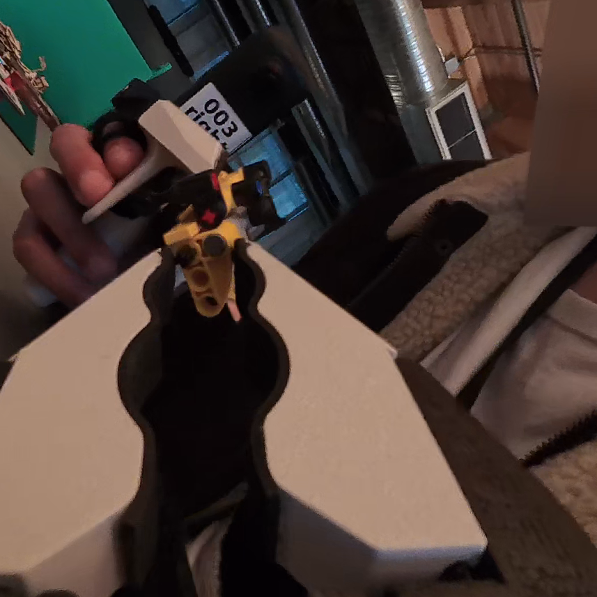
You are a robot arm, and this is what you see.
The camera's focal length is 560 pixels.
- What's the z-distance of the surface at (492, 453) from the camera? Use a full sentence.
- The camera sees the surface at (492, 453) at a depth of 8.3 centimeters.
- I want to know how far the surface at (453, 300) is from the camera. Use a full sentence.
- The estimated depth of the surface at (453, 300) from the camera is 31.3 centimeters.
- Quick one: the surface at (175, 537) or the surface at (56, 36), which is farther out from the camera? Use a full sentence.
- Looking at the surface at (56, 36) and the surface at (175, 537), the one further back is the surface at (56, 36).
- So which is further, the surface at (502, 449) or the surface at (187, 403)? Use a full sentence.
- Ranking the surface at (502, 449) and the surface at (187, 403) by depth, the farther comes out as the surface at (187, 403).
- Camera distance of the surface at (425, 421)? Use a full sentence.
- The range from the camera to the surface at (425, 421) is 8.7 centimeters.
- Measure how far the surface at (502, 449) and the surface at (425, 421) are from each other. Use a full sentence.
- As the crow flies, the surface at (502, 449) to the surface at (425, 421) is 1.1 centimeters.
